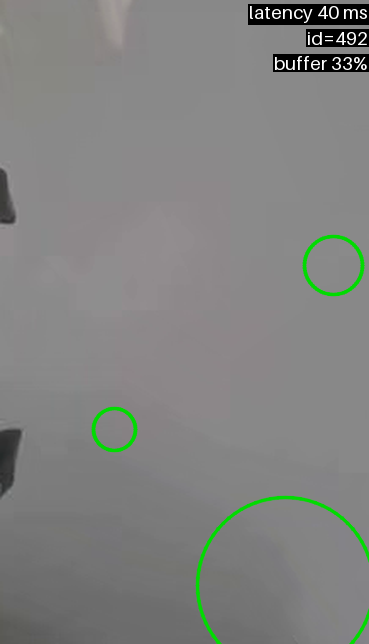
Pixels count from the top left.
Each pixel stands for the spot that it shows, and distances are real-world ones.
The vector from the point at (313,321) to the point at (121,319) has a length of 18.7 centimeters.
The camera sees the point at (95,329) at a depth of 54.2 centimeters.
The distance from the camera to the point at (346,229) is 54.3 centimeters.
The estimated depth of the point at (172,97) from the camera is 51.4 centimeters.
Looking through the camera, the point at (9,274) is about 52.9 centimeters away.
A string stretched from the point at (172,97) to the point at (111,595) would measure 50.5 centimeters.
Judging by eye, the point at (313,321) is 55.5 centimeters from the camera.
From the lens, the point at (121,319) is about 54.2 centimeters away.
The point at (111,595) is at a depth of 58.5 centimeters.
